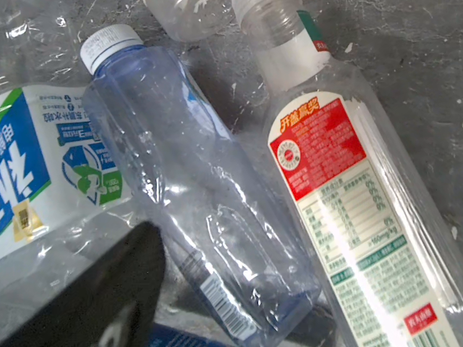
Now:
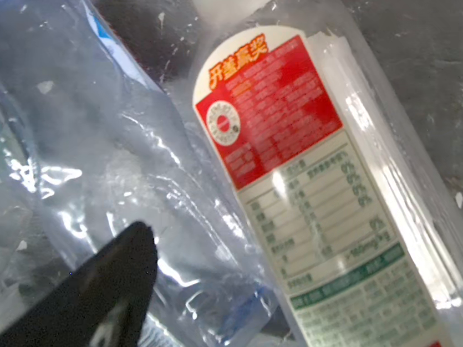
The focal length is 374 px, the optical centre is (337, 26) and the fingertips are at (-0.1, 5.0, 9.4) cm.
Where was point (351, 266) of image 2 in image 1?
[371, 250]
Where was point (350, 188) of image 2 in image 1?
[371, 197]
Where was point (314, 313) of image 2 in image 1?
[346, 286]
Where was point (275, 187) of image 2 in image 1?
[322, 197]
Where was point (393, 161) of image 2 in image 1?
[402, 187]
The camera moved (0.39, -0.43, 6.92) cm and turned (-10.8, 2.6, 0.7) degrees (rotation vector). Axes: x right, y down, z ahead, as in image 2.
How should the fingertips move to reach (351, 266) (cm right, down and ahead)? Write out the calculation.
In image 1: (371, 250)
Lens distortion: small
With the camera's turn undone = (371, 250) rotated by (10.8, -2.6, -0.7) degrees = (354, 162)
Parallax in y = 162 - 266 = -104 px
Pixels from centre = 162 - 26 = 136 px
Depth = (focal length · move down - pixels from centre · move ahead) / parallax = (374 · (-0.43) - 136 · 6.92) / (-104) = (-160.82 - 941.12) / (-104) = -1101.94 / (-104) = 10.6 cm
Right of the camera ≈ 0.4 cm
Down from the camera ≈ 6.4 cm
From the fingertips = (right, down, depth) - fingertips = (0.4, 6.4, 10.6) - (-0.1, 5.0, 9.4) = (0.5, 1.4, 1.2) cm
Would closing now pinch that exact spot? maybe
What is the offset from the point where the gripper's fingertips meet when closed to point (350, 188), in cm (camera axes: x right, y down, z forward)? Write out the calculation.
In image 1: (371, 197)
Lens distortion: small, but non-square pixels can throw off triangulation
Estimated depth ≈ 10.5 cm
Right of the camera ≈ 0.4 cm
Down from the camera ≈ 4.3 cm
From the fingertips = (right, down, depth) - fingertips = (0.4, 4.3, 10.5) - (-0.1, 5.0, 9.4) = (0.5, -0.7, 1.1) cm
Would closing now pinch that exact spot? maybe
